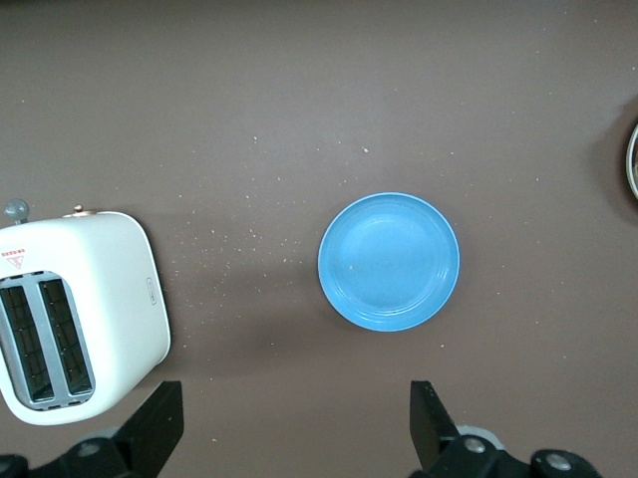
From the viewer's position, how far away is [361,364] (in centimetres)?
58.1

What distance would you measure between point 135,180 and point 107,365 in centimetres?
25.8

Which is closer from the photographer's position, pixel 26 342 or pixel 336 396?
pixel 26 342

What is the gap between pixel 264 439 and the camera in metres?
0.595

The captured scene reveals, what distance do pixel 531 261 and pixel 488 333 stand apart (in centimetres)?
12.3

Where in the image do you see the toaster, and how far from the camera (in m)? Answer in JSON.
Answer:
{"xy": [75, 314], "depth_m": 0.397}

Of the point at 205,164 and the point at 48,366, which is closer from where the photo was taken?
the point at 48,366

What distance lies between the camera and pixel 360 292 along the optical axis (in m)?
0.559

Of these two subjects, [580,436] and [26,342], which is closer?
[26,342]

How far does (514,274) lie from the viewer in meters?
0.566

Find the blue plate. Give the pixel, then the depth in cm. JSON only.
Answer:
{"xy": [388, 261], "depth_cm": 55.4}

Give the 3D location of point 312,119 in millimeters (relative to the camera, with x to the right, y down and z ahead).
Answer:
(-14, -171, 534)

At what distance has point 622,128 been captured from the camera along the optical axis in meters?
0.541

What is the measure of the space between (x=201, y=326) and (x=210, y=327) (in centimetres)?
1.3

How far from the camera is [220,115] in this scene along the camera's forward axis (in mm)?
531

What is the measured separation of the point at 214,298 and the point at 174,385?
433 mm

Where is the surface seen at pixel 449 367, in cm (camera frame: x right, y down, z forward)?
(19.2, 18.9, 58.3)

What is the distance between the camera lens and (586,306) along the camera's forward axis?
0.574 m

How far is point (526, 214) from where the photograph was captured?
1.821 feet
